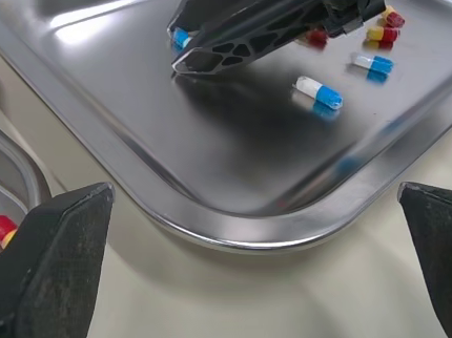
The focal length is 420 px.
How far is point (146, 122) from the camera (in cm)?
17.5
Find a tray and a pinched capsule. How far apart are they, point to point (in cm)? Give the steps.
Tray: at (237, 169), depth: about 16.2 cm
Pinched capsule: at (388, 35), depth: about 24.3 cm
Gap across the image: about 11.9 cm
Depth gap = 24.3 - 16.2 = 8.1 cm
Total distance = sqrt(gap across the image^2 + depth gap^2) = sqrt(11.9^2 + 8.1^2) = 14.4 cm
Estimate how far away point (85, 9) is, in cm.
23.2
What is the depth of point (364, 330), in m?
0.124
